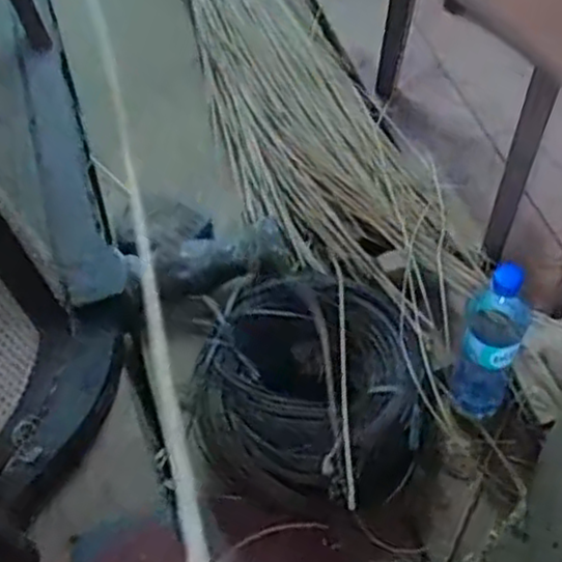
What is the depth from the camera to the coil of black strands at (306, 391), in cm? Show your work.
Opposite edges: (299, 271), (299, 509)
Actual size across the view ≈ 27.9 cm
Size in pixels = 509 − 271 = 238 px
Focal length ≈ 770 px
Depth = focal length × actual size ÷ size in pixels = 770 × 27.9 ÷ 238 = 90.3 cm
